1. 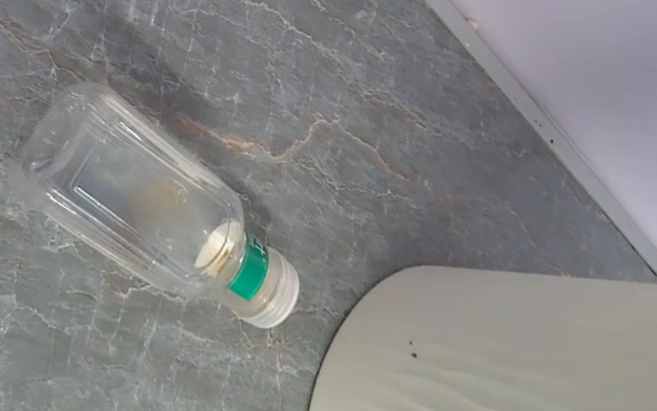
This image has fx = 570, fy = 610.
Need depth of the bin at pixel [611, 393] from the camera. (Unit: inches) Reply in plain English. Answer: 11.0 inches or so.
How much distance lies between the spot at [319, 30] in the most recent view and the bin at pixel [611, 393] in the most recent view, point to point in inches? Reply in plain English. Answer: Close to 9.6 inches.
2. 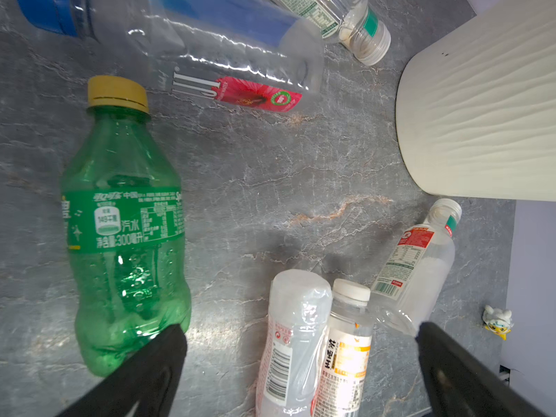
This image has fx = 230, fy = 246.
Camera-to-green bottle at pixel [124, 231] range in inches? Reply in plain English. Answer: That's 5.3 inches.
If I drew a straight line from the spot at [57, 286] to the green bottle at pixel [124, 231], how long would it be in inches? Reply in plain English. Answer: Best guess: 3.3 inches.
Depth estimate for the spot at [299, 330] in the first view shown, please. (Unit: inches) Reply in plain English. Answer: Around 15.1 inches.
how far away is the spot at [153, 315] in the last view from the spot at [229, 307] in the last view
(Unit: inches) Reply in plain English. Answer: Just about 3.4 inches.
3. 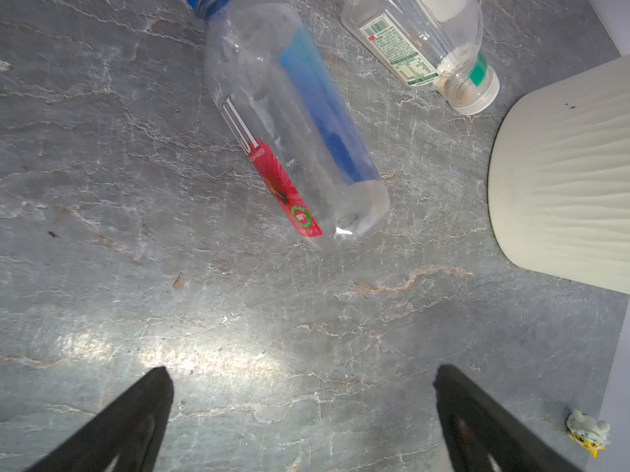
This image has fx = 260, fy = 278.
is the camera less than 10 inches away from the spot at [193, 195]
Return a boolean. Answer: True
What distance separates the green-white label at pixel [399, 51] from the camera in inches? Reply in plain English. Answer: Depth: 8.4 inches.
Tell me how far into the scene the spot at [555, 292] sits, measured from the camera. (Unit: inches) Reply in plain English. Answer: 17.2 inches.
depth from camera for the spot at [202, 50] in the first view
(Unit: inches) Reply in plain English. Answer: The spot at [202, 50] in the first view sits about 12.8 inches away.
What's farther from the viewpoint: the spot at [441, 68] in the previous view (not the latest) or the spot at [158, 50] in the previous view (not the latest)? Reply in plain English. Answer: The spot at [441, 68] in the previous view (not the latest), by depth.
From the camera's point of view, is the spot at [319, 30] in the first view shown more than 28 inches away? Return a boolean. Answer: False
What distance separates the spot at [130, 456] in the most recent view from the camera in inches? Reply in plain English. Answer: It's roughly 3.0 inches from the lens.
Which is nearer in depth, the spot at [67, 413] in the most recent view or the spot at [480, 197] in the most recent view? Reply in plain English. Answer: The spot at [67, 413] in the most recent view is in front.
